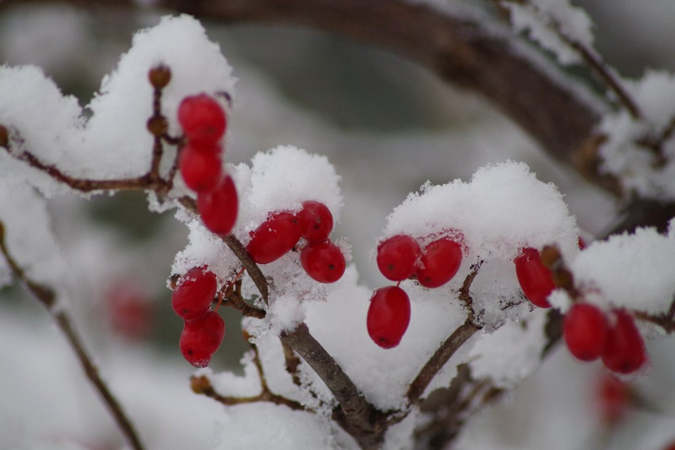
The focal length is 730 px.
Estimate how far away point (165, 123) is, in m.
0.105
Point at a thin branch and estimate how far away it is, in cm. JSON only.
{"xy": [230, 400], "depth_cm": 14.0}
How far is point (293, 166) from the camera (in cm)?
13.7
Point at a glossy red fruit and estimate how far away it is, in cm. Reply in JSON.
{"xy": [623, 345], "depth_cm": 10.5}
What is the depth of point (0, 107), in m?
0.110
